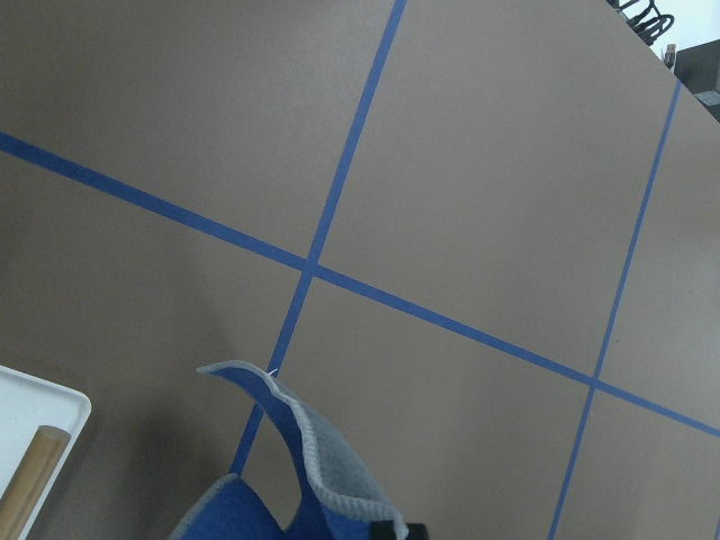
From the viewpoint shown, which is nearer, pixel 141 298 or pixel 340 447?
pixel 340 447

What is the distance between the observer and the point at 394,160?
0.449 meters

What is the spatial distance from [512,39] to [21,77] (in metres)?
0.419

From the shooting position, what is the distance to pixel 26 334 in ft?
1.047

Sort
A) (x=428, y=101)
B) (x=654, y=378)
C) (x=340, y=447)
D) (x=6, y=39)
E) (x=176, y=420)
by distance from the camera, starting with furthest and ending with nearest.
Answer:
(x=654, y=378), (x=428, y=101), (x=176, y=420), (x=6, y=39), (x=340, y=447)

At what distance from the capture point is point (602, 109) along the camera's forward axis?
1.932 ft

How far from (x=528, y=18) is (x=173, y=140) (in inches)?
14.75

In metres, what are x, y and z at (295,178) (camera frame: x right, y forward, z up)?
(-0.050, 0.404, 0.073)

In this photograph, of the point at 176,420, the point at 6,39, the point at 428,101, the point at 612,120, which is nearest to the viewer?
the point at 6,39

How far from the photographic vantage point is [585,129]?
0.576 metres

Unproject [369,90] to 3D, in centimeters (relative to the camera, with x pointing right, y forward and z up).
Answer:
(0.7, 43.2, 15.1)

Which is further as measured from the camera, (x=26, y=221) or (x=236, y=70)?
(x=236, y=70)

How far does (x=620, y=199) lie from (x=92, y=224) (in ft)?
1.828

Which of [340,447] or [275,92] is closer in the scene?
[340,447]

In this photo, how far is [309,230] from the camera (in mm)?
412

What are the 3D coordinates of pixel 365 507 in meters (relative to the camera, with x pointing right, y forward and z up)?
(0.002, 0.182, -0.082)

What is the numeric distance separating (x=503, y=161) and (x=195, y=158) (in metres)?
0.298

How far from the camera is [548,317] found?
56.4 centimetres

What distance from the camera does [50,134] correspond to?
1.046ft

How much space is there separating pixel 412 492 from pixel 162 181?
0.345 m

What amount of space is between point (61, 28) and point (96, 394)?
23.0 cm

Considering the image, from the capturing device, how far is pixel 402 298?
46.3cm

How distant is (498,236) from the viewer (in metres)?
0.519
